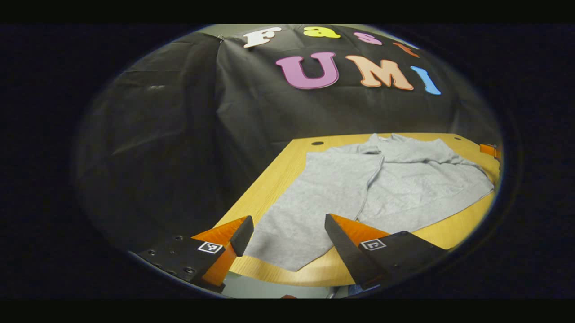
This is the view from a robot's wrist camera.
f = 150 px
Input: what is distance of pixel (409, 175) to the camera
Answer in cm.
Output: 21.9 cm
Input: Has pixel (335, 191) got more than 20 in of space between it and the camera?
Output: no
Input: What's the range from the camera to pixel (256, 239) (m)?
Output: 0.163 m
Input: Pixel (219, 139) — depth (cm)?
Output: 66.0 cm
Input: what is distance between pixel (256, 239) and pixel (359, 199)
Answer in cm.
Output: 15.9 cm
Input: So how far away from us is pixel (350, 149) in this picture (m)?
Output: 0.374 m
